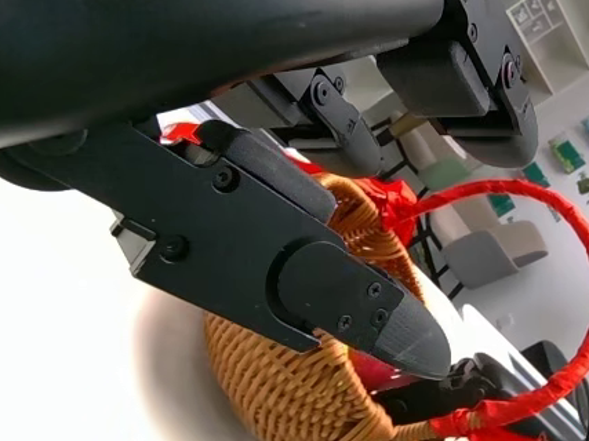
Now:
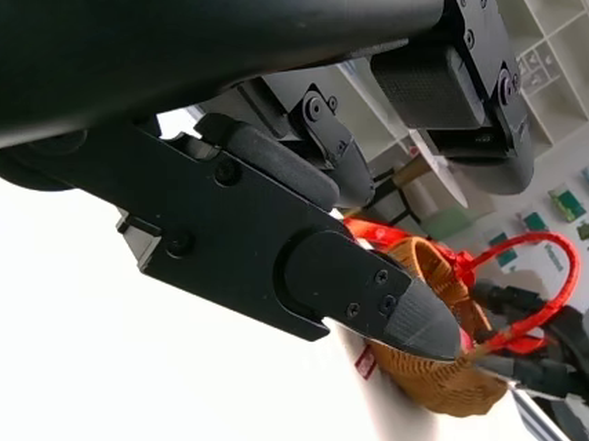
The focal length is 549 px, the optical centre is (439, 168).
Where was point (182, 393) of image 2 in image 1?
[140, 423]
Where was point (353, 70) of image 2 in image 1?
hidden
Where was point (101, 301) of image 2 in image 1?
[35, 322]
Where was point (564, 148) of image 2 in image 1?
[565, 97]
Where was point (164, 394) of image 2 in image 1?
[117, 429]
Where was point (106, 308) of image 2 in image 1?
[43, 330]
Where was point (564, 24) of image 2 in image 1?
out of view
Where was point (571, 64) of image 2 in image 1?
[574, 10]
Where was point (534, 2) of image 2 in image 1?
out of view
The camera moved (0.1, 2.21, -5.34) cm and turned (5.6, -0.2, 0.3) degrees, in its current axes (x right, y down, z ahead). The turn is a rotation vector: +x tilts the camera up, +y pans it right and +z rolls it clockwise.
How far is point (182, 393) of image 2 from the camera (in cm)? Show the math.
In image 1: (140, 423)
Lens distortion: small
With the camera's turn undone = (140, 423) rotated by (-5.6, 0.2, -0.3) degrees = (128, 493)
Disparity in y = 493 - 393 = 100 px
Pixels from centre = 493 - 168 = 325 px
Depth = (focal length * move down - pixels from centre * move ahead) / disparity = (549 * 2.21 - 325 * (-5.34)) / 100 = (1213.29 - (-1735.5)) / 100 = 2948.79 / 100 = 29.5 cm
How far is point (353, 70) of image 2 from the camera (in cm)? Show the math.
In image 1: hidden, so can't triangulate
Depth by eye ≈ 411.7 cm
